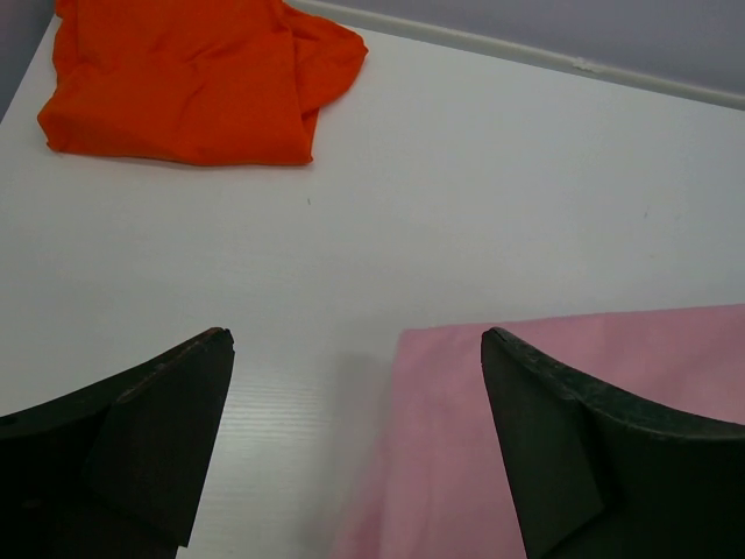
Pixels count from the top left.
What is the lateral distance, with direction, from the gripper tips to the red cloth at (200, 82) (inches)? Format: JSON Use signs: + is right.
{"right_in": -6.1}
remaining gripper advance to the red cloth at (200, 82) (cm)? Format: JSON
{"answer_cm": 32.9}
